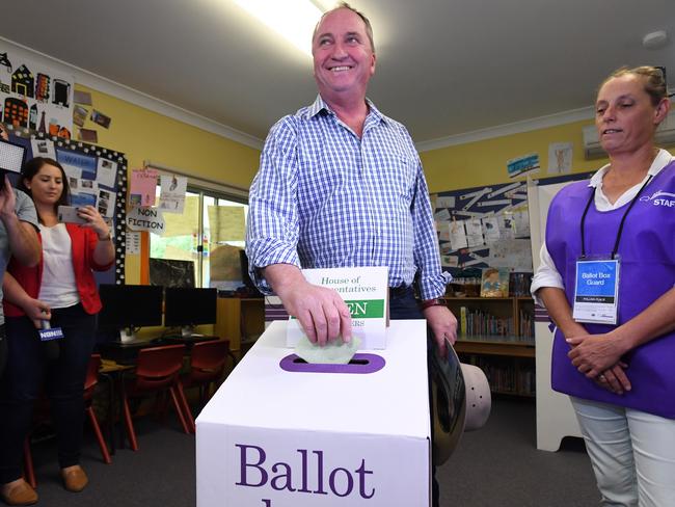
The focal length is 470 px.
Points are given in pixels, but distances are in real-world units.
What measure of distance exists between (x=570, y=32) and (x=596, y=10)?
0.25 meters

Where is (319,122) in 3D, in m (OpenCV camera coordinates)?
(-0.04, -0.30, 1.09)

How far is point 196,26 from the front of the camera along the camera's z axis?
3092 mm

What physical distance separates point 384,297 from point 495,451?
2.92 metres

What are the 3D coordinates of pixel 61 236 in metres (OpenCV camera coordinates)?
(-1.51, -0.09, 2.58)

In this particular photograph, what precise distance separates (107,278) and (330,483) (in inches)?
147

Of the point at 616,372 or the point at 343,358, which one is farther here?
the point at 616,372

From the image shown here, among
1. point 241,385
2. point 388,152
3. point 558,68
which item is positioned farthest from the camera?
point 558,68

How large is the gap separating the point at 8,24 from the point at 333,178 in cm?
318

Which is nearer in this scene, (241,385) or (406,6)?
(241,385)

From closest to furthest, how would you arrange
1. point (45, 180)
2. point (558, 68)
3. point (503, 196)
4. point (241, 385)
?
point (241, 385), point (45, 180), point (558, 68), point (503, 196)

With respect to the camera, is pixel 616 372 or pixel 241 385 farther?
pixel 616 372

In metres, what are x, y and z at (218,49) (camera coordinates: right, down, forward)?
(-0.86, -1.48, 3.40)

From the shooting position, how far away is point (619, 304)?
120cm

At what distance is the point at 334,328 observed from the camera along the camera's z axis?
667mm

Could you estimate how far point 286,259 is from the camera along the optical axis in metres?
0.82

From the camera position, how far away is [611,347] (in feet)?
3.76

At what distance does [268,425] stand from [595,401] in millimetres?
1010

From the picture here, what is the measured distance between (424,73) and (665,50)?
1.74m

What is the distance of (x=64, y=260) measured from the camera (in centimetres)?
255

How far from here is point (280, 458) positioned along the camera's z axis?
59cm

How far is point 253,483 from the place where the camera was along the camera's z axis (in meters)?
0.60

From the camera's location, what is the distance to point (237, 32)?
3195 millimetres
